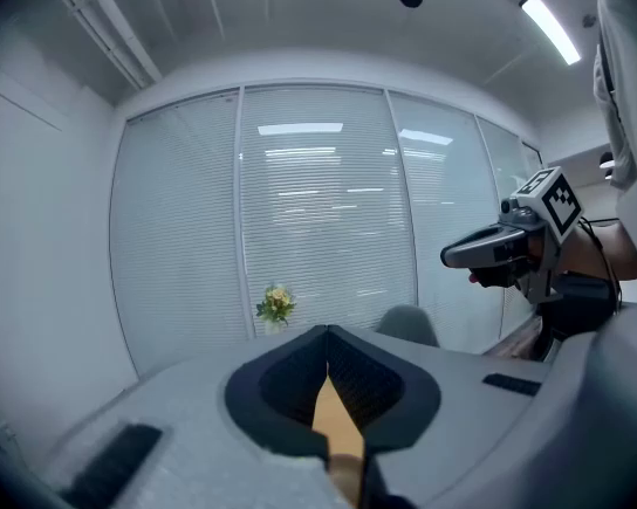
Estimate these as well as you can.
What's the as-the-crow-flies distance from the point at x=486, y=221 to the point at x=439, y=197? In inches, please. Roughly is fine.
It's about 23 in.

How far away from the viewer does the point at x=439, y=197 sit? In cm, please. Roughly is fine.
Roughly 109 cm from the viewpoint.

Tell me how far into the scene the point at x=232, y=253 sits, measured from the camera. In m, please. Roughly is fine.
Roughly 0.97 m from the viewpoint.

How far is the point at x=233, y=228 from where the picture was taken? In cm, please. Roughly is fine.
Roughly 96 cm from the viewpoint.

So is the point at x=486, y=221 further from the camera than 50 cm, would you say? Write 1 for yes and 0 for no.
1

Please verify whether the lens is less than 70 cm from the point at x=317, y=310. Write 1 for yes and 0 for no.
0

